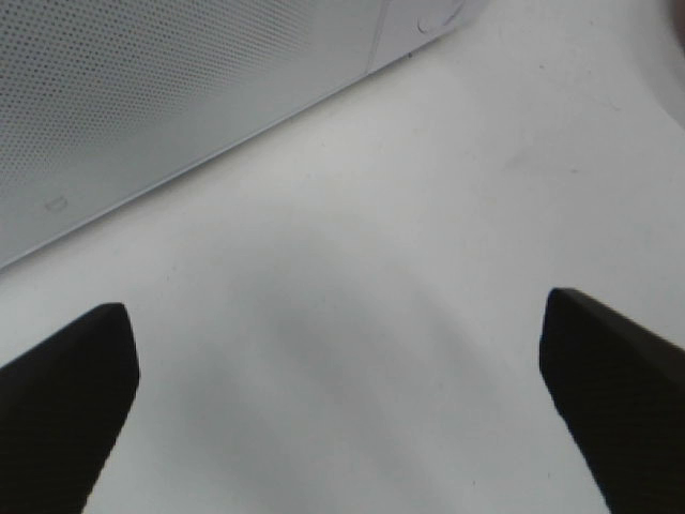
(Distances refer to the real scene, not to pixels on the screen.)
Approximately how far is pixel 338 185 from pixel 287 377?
10.5 cm

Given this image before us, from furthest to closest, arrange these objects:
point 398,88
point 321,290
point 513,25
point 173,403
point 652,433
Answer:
point 513,25, point 398,88, point 321,290, point 173,403, point 652,433

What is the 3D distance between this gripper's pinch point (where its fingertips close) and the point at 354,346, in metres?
0.13

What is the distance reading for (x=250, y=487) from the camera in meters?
0.22

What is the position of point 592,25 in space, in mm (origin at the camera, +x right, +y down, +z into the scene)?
(174, -144, 369)

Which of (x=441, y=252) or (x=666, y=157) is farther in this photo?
(x=666, y=157)

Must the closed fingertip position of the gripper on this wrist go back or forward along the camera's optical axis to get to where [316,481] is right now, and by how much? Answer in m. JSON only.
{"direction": "forward", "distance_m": 0.106}

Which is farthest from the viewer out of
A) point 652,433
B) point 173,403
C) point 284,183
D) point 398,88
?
point 398,88

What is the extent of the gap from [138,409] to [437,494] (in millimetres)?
134

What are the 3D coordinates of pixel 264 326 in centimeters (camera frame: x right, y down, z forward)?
(-3.6, 4.4, 25.1)

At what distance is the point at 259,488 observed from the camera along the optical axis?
22.3 cm

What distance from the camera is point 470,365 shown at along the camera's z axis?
0.26 meters

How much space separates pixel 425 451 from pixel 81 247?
18.7cm

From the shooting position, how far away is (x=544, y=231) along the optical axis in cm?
29.1

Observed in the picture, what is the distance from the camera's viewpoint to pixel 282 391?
0.24m

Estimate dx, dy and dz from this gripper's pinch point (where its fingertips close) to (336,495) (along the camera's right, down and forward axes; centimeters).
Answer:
(-0.2, 7.9, 10.5)

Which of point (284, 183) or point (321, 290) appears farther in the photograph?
point (284, 183)

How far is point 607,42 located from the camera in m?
0.36

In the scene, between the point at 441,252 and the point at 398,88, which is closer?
the point at 441,252

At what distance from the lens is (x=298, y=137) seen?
298 mm

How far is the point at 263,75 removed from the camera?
0.23 metres

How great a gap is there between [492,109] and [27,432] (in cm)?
30.1

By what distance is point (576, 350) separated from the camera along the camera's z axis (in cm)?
10.8

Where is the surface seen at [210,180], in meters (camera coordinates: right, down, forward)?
(-0.069, -0.028, 0.281)

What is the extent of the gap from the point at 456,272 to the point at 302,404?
0.10m

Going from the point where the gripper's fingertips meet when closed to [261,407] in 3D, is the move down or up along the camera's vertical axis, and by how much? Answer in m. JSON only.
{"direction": "down", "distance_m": 0.046}

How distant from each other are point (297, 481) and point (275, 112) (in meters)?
0.17
